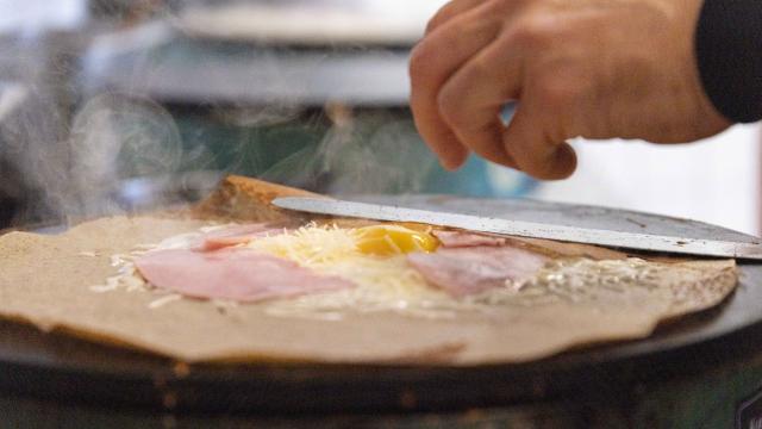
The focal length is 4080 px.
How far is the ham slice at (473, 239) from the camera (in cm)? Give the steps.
Endpoints: (435, 237), (505, 239)
Physical size ≈ 3.2 cm
Size in pixels = √((505 - 435)² + (239 - 237)²) = 70 px
Distance = focal length · physical size / size in pixels = 4080 · 3.2 / 70 = 186.5 cm
